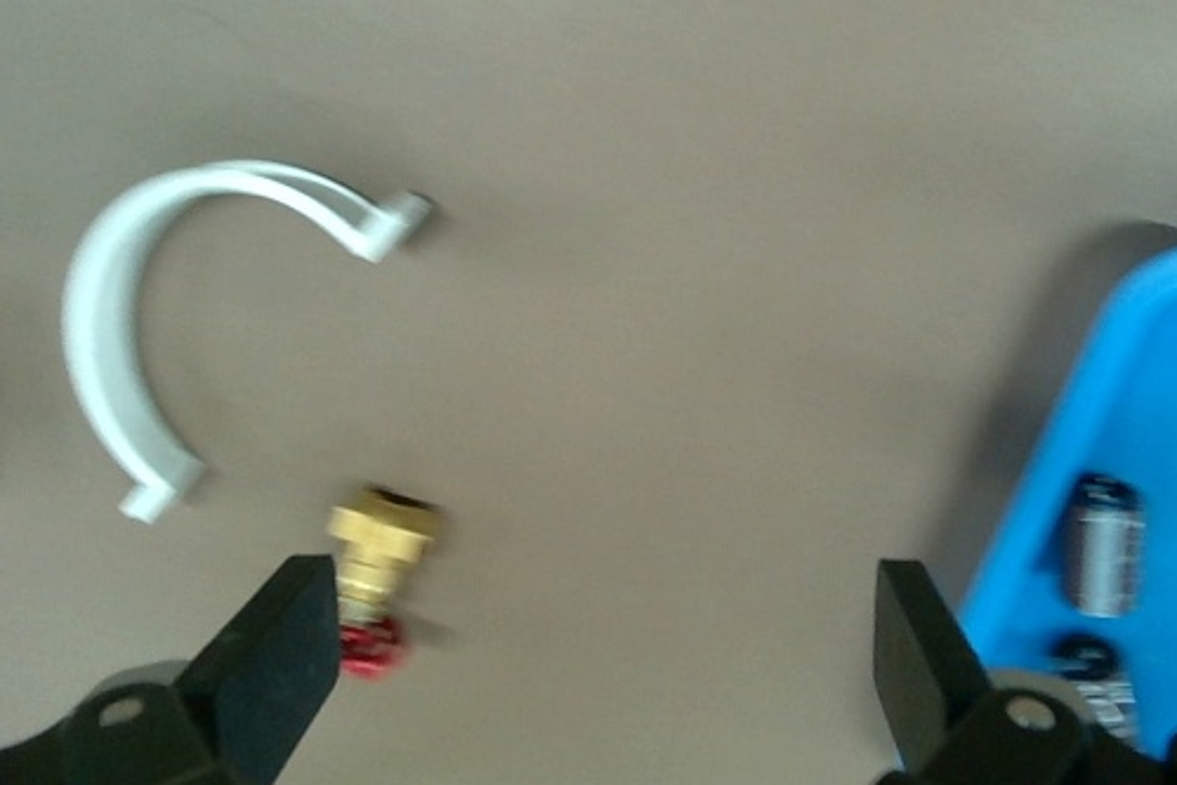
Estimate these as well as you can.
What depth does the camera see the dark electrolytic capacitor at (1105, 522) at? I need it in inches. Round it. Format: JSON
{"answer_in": 13}
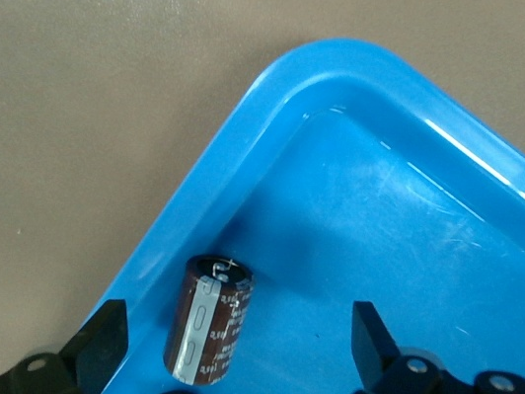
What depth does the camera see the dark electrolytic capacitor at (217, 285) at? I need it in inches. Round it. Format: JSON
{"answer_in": 6}
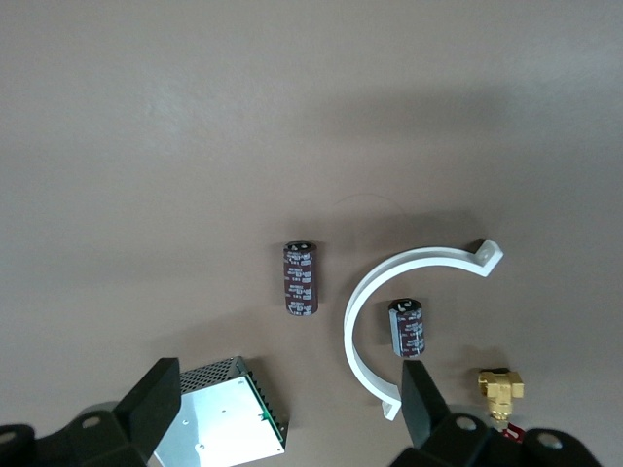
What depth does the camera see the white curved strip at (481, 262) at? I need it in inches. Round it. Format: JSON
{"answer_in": 13}
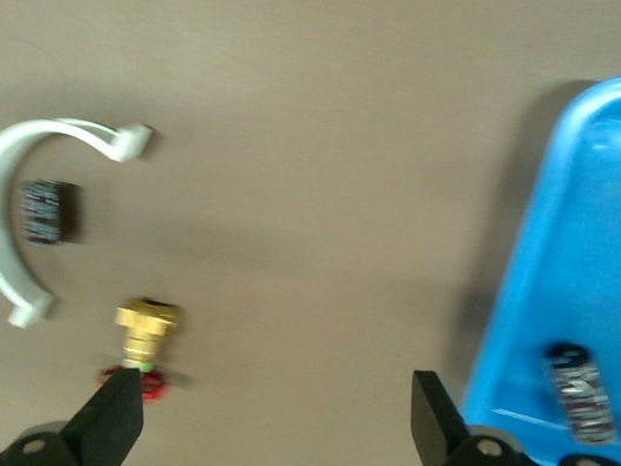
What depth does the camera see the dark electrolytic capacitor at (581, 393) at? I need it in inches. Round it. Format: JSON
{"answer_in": 12}
